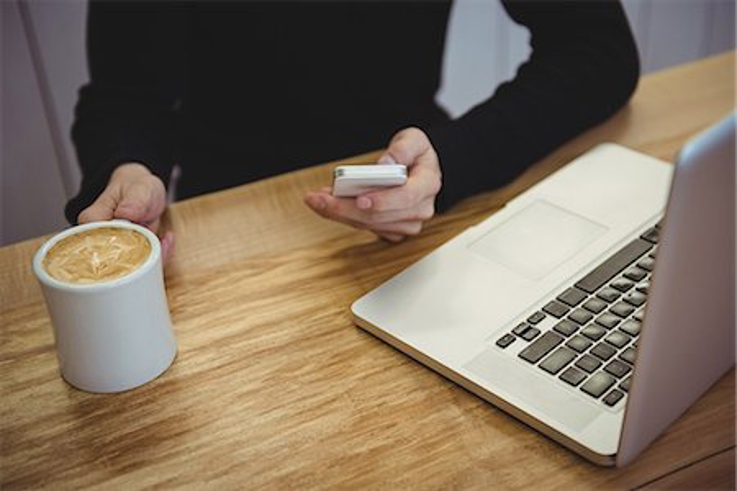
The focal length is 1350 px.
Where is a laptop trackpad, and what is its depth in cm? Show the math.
Location: (538, 239)
Endpoints: (470, 249), (603, 226)
Apparent span = √((603 - 470)² + (249 - 226)²) = 135 px
True span ≈ 10.3 cm
Distance = focal length × true span / apparent span = 1350 × 10.3 / 135 = 103.0 cm
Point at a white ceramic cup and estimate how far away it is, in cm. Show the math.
Location: (110, 321)
Endpoints: (85, 225), (126, 388)
Apparent span = √((126 - 85)² + (388 - 225)²) = 168 px
True span ≈ 11.1 cm
Distance = focal length × true span / apparent span = 1350 × 11.1 / 168 = 89.2 cm
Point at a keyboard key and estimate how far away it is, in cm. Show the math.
Location: (613, 265)
Endpoints: (580, 288), (646, 241)
Apparent span = √((646 - 580)² + (288 - 241)²) = 81 px
True span ≈ 5.9 cm
Distance = focal length × true span / apparent span = 1350 × 5.9 / 81 = 98.3 cm
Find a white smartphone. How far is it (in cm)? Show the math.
Location: (366, 179)
Endpoints: (333, 184), (405, 172)
Apparent span = √((405 - 333)² + (184 - 172)²) = 73 px
True span ≈ 5.3 cm
Distance = focal length × true span / apparent span = 1350 × 5.3 / 73 = 98.0 cm
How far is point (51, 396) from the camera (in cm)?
91.8
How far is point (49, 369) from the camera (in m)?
0.941
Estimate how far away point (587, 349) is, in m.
0.907
